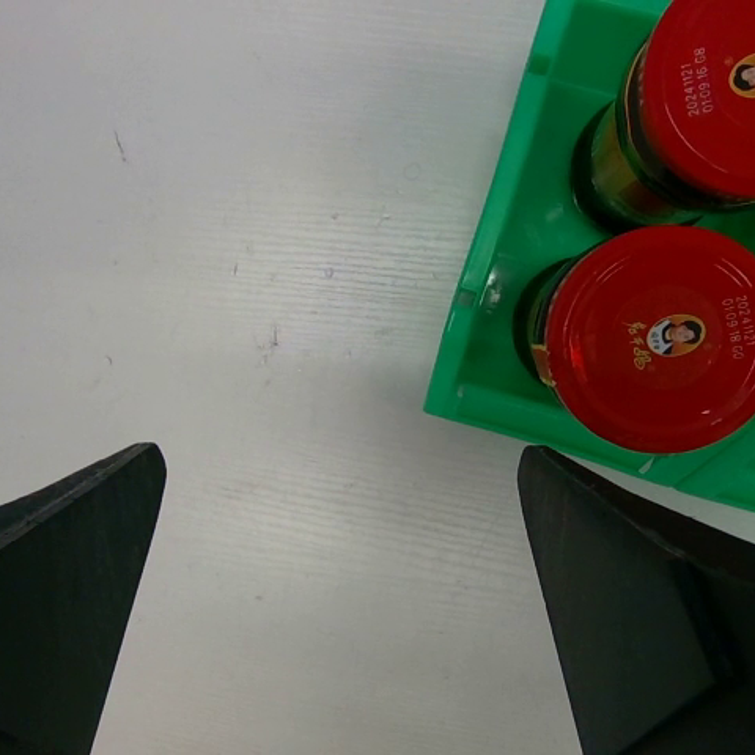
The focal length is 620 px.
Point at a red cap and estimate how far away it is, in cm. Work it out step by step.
Pixel: (669, 329)
Edge pixels: (666, 227), (666, 452)
Apparent span = 452 - 227 = 225 px
Real span ≈ 6.4 cm
Depth = focal length × real span / apparent span = 620 × 6.4 / 225 = 17.6 cm
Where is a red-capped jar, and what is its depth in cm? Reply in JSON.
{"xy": [741, 109], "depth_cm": 16.3}
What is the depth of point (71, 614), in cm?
10.3
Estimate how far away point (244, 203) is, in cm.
32.4
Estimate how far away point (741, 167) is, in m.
0.165
